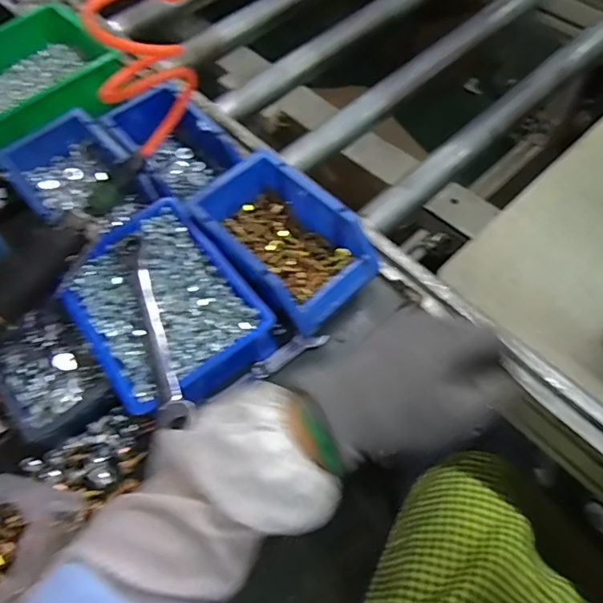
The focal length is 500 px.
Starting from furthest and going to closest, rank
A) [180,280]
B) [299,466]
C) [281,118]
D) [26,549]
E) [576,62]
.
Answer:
[281,118] → [576,62] → [180,280] → [26,549] → [299,466]

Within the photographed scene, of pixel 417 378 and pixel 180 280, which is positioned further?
pixel 180 280

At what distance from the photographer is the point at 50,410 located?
1.514 feet

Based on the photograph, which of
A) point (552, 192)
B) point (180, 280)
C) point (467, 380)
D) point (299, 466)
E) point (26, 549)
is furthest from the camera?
point (552, 192)

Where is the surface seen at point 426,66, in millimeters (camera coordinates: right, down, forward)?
(185, -347, 745)

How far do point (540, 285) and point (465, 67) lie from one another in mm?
1453

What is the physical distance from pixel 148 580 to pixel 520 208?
531mm

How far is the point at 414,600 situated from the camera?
50.2 centimetres

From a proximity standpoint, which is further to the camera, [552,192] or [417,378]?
[552,192]

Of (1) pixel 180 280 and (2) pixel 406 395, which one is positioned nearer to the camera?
(2) pixel 406 395

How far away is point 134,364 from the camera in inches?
17.87

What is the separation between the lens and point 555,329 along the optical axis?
51.8 centimetres

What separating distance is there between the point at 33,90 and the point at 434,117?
1.366 m

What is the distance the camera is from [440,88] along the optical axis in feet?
5.615

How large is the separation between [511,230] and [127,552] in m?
0.499

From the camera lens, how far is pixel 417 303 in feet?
1.728

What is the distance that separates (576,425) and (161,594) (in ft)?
1.282

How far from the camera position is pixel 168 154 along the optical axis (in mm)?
629

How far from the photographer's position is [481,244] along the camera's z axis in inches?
22.30

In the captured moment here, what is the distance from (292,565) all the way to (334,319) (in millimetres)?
712

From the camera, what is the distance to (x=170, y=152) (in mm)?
630

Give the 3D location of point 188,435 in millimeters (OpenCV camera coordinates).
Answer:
(-64, 76, 285)

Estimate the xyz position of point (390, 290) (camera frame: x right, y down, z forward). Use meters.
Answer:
(0.094, -0.012, 0.537)
